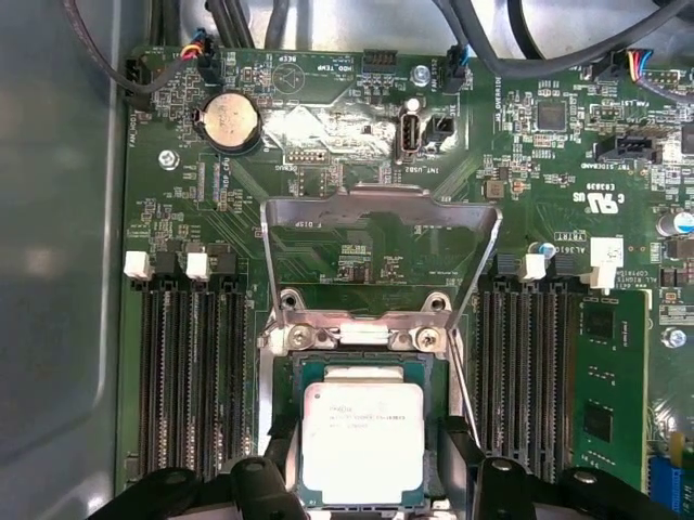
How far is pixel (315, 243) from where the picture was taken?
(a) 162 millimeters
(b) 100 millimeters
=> (a)
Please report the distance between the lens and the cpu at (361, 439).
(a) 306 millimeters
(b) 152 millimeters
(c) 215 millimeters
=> (b)
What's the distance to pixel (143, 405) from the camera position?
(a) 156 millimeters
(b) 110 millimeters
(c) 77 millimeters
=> (a)
